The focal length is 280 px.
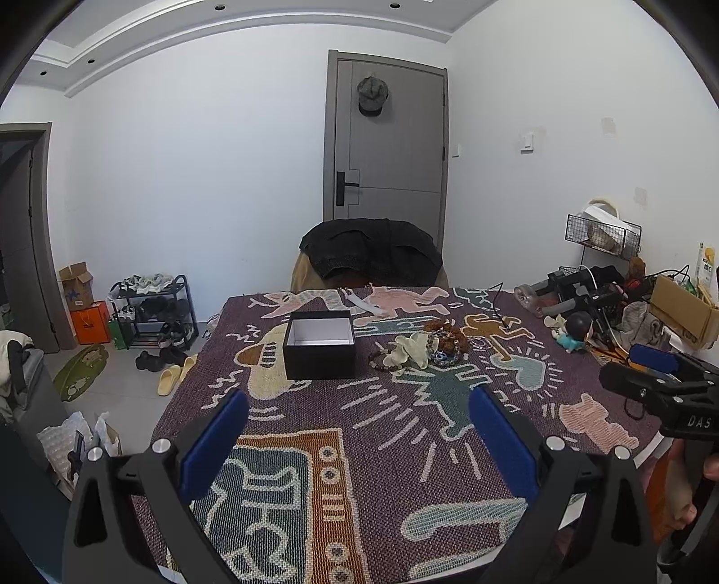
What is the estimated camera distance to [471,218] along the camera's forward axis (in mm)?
1600

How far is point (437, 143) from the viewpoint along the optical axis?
5.601 ft

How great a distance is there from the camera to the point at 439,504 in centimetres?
21.4

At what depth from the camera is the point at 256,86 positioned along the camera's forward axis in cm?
130.5

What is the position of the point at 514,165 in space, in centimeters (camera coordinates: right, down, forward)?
(79.4, -73.4, 112.0)

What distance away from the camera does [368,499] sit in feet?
0.738

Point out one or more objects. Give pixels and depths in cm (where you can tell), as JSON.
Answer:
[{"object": "shoe rack", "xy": [153, 309], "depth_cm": 157.4}, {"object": "patterned tablecloth", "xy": [360, 449], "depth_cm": 28.6}, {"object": "open black box", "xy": [319, 344]}, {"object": "black jacket", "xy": [371, 254], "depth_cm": 89.4}]

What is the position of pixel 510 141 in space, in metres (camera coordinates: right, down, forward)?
(0.788, -0.873, 1.095)

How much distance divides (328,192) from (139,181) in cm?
144.2

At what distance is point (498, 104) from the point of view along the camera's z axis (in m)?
1.089

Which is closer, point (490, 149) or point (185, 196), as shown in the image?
point (490, 149)

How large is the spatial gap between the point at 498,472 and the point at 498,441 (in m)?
0.232

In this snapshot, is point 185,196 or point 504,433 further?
point 185,196

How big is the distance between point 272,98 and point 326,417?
1.926 meters

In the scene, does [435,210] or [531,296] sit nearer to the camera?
[531,296]

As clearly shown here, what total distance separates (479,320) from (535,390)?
9.99 inches

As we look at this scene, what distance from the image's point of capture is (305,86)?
1379 mm

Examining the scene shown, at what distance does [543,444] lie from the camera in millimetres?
65
